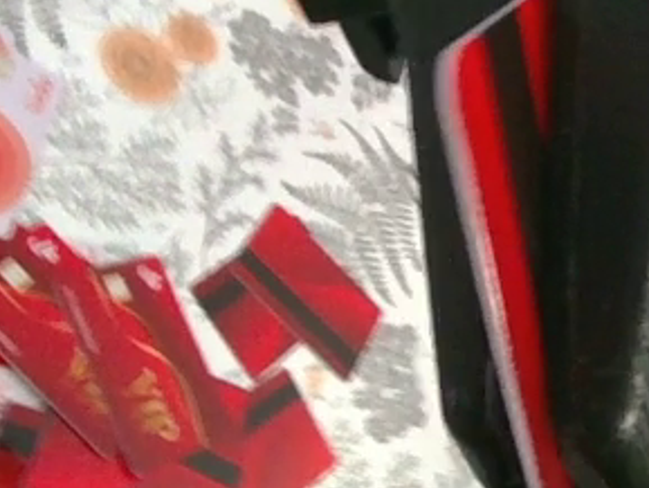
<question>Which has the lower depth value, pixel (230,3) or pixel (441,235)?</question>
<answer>pixel (441,235)</answer>
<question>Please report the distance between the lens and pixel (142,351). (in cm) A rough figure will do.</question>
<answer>44</answer>
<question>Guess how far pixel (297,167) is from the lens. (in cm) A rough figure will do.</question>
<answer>55</answer>
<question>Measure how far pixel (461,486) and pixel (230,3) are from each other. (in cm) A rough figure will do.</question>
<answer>29</answer>
